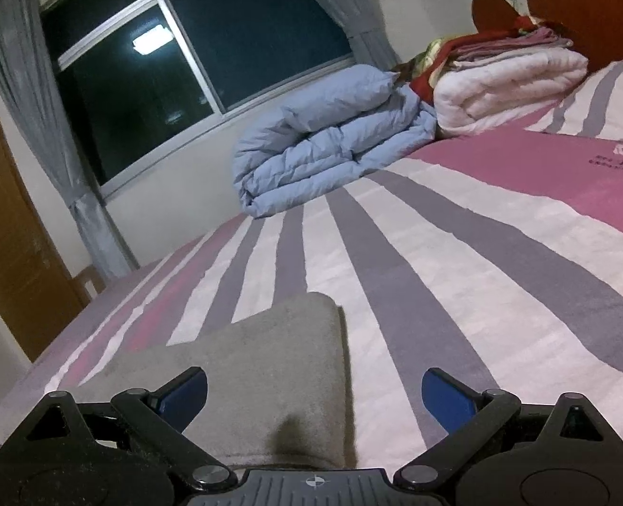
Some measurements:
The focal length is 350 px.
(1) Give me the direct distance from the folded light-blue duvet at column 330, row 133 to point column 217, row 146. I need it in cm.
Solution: 102.6 cm
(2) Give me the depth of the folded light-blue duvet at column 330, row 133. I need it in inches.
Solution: 33.7 in
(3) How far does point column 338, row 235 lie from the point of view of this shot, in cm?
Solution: 49.8 cm
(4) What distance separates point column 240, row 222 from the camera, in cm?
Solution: 111.4 cm
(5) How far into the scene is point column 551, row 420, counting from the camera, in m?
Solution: 0.062 m
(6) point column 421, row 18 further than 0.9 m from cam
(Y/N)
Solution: Y
